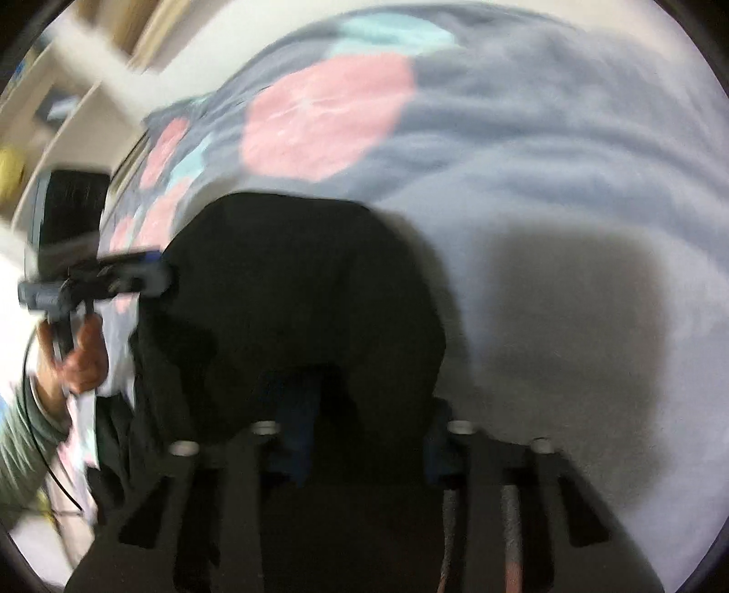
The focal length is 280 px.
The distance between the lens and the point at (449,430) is 0.080 m.
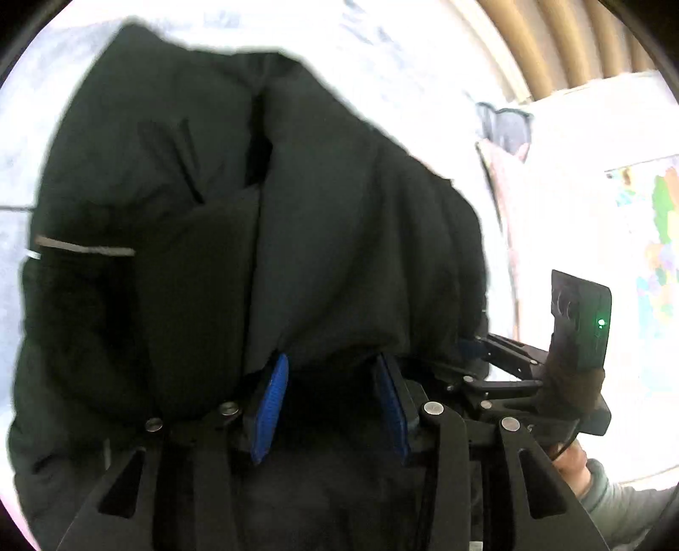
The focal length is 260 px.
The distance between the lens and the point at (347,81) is 0.294 m.
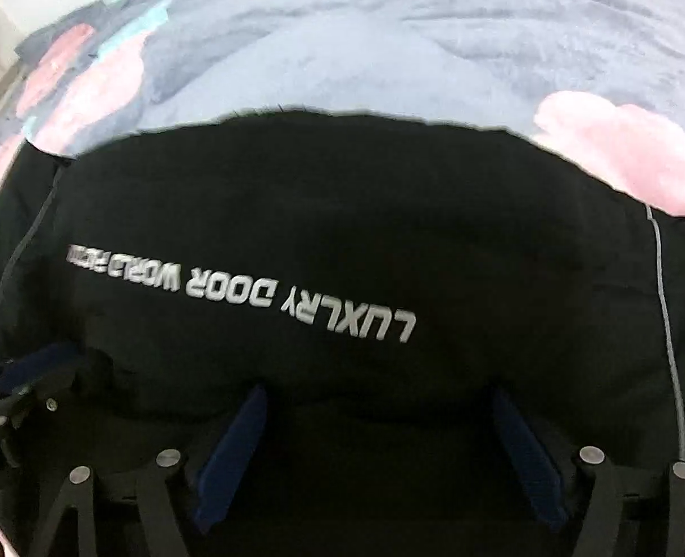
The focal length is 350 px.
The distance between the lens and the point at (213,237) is 0.129 m.
